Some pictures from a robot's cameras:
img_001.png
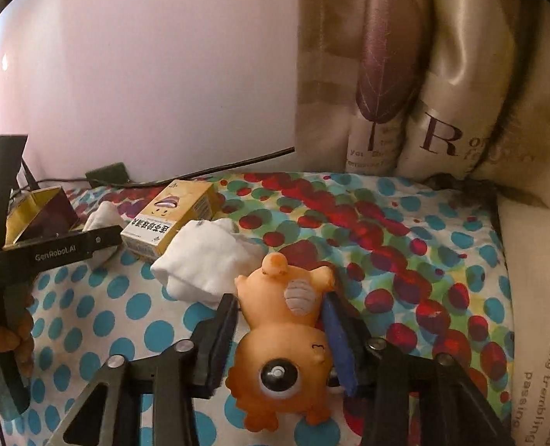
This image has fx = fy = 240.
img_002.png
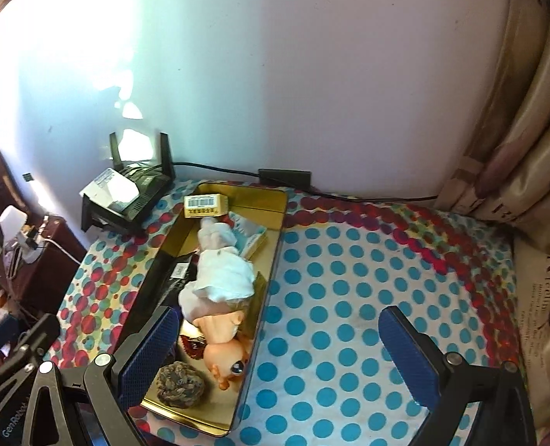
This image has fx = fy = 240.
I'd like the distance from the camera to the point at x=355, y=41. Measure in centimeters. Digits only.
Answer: 25
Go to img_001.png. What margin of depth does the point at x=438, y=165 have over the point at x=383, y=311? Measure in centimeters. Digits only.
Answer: 6
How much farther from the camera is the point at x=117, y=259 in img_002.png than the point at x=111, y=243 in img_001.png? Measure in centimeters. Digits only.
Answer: 16
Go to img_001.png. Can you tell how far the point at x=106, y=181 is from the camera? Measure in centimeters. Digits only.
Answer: 31
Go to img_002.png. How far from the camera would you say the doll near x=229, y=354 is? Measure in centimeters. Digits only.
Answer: 20
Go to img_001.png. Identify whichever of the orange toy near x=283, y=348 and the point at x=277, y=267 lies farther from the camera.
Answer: point at x=277, y=267
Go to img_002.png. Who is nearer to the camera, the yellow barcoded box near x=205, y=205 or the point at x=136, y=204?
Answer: yellow barcoded box near x=205, y=205
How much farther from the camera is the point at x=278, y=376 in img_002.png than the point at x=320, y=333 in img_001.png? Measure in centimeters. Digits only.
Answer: 14
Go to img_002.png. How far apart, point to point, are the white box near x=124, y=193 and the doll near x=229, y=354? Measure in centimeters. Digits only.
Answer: 32
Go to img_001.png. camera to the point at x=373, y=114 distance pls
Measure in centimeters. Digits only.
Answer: 19
